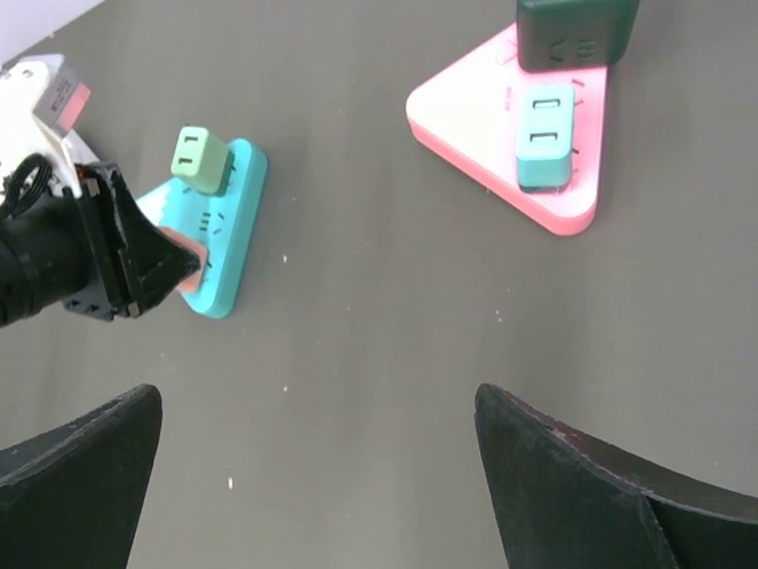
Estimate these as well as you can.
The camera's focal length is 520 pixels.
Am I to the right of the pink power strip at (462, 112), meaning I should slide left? no
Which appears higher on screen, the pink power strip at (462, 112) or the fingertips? In the camera image, the pink power strip at (462, 112) appears higher than the fingertips.
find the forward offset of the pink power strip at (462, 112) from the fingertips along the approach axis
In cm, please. 22.4 centimeters more.
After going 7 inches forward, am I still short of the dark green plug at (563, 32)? yes
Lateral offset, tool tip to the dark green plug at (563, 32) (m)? Maybe 0.127 meters to the right.
